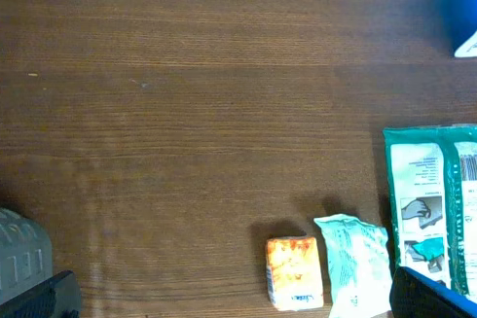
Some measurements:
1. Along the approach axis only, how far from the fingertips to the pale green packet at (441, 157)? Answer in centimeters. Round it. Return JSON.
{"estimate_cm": 26}
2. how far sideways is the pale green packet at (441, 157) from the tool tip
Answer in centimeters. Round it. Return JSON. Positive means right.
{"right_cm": 24}
